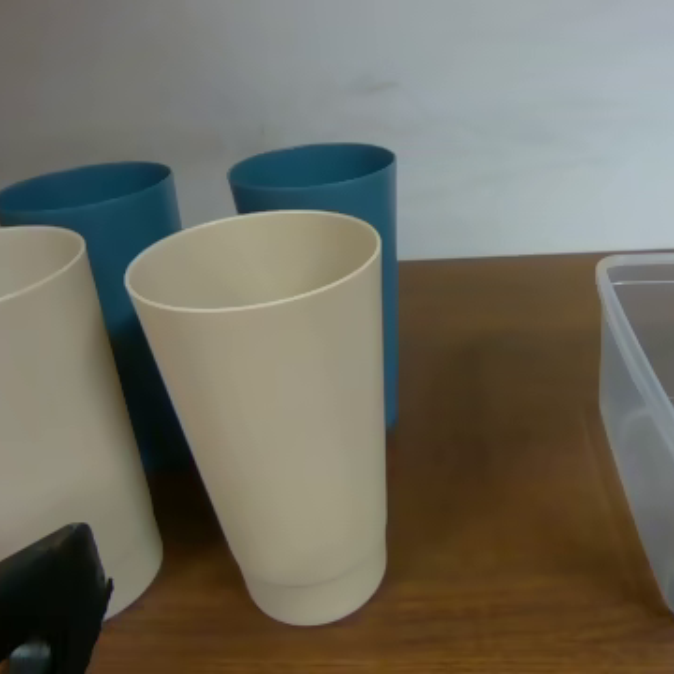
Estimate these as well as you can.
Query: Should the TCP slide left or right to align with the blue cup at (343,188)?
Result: left
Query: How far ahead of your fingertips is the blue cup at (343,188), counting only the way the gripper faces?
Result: 217 mm
